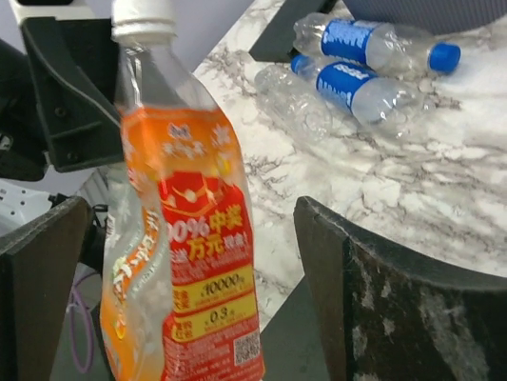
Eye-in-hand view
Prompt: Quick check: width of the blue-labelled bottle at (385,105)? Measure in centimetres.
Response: I'd estimate 5.6 centimetres.

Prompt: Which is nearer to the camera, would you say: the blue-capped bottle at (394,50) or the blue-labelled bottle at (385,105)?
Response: That would be the blue-labelled bottle.

